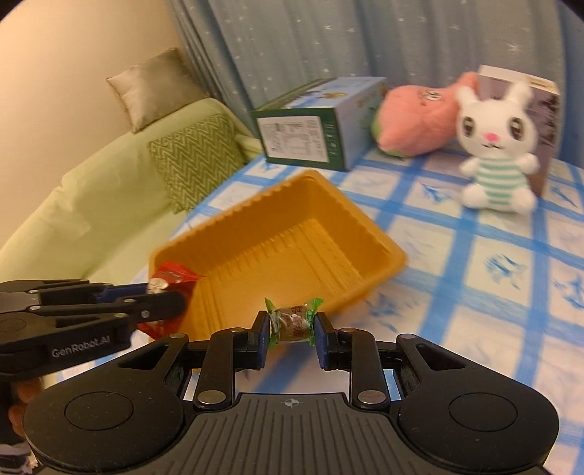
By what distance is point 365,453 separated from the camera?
0.039 meters

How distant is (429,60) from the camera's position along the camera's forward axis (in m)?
0.488

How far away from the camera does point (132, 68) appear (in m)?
1.041

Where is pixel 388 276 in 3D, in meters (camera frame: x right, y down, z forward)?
(0.086, 0.021, 0.234)

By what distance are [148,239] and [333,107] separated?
1113 millimetres

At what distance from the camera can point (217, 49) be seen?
3.372 ft

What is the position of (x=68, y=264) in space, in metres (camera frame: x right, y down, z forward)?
(-1.137, 0.059, 1.044)

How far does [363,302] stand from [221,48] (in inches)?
53.18

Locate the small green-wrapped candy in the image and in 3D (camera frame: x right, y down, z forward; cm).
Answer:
[292,322], at (0.0, 3.5, 13.4)

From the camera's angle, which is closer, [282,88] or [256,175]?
[256,175]

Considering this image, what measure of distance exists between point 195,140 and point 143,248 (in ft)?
1.809

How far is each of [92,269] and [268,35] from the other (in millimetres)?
1371

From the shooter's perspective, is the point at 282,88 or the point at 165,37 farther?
the point at 165,37

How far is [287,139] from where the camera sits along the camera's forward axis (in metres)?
0.508

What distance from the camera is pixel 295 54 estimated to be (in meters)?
0.804

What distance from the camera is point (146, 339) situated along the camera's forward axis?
1.110 feet

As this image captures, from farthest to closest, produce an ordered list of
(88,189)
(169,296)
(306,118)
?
1. (88,189)
2. (306,118)
3. (169,296)

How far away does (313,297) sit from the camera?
0.316 m
